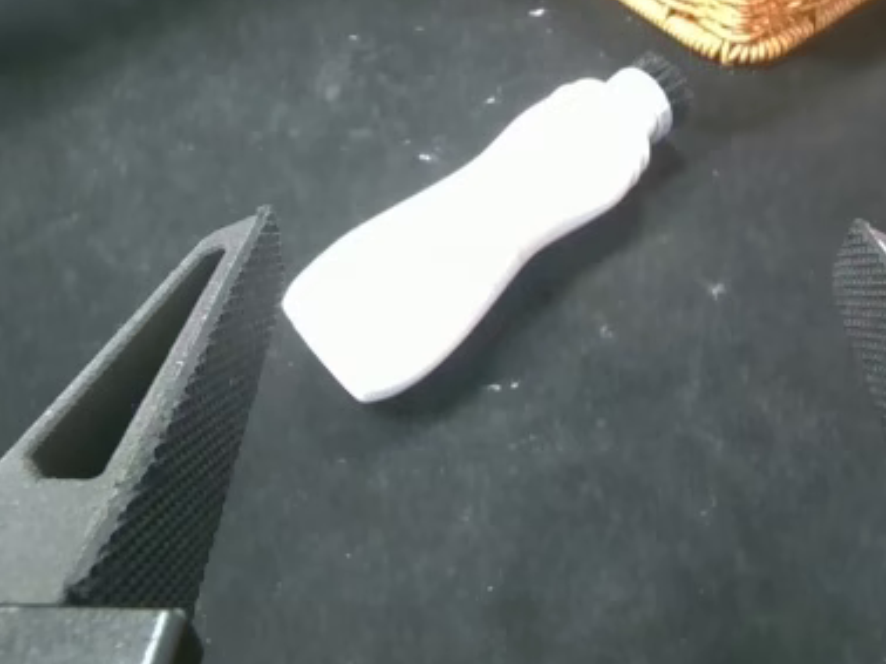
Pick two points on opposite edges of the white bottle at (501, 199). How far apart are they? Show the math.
Real size: about 14.7 cm
Edge pixels: (321, 362), (657, 59)
Size in pixels = sqrt((657 - 321)^2 + (362 - 59)^2) = 452 px
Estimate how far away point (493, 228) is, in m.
0.227
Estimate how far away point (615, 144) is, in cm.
24.1
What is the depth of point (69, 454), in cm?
8.3
